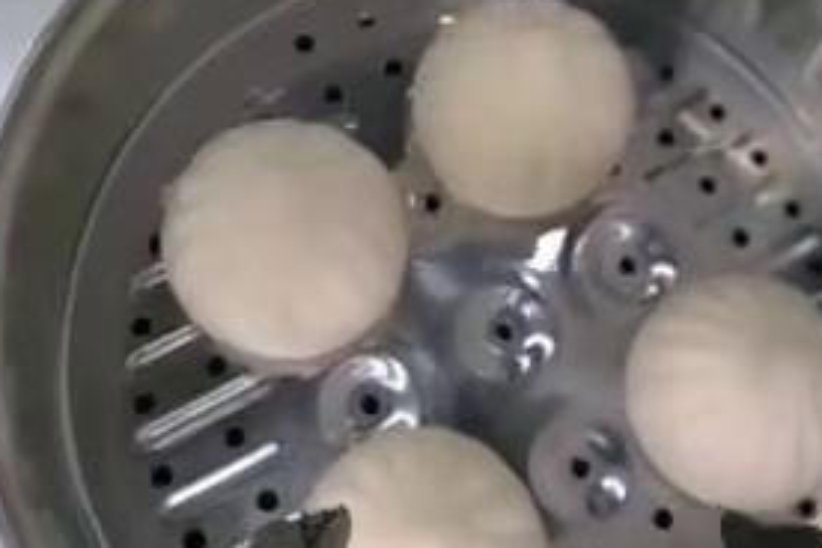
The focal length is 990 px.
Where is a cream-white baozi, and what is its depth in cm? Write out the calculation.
Position in the image: (287, 221)
Opposite edges: (192, 164), (383, 321)
Size in pixels = √((383 − 192)² + (321 − 164)²) = 247 px
Physical size ≈ 7.5 cm
Distance from the camera = focal length × physical size ÷ size in pixels = 990 × 7.5 ÷ 247 = 30.1 cm
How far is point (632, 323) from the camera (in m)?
0.339
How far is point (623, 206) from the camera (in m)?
0.349
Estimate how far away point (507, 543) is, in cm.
27.9
